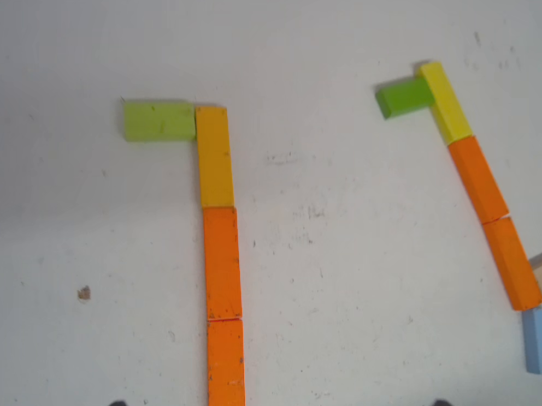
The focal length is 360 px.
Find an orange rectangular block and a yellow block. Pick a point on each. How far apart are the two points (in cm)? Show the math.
Orange rectangular block: pixel (492, 209), depth ≈ 38.0 cm
Yellow block: pixel (452, 123), depth ≈ 39.5 cm
Difference across the image ≈ 9.3 cm
Depth difference = 39.5 − 38.0 = 1.5 cm
Total distance = √(difference across the image² + depth difference²) = √(9.3² + 1.5²) = 9.4 cm
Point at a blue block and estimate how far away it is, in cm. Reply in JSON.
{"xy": [539, 318], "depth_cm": 36.4}
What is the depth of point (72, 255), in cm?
29.3
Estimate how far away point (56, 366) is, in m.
0.27
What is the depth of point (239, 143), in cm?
34.9
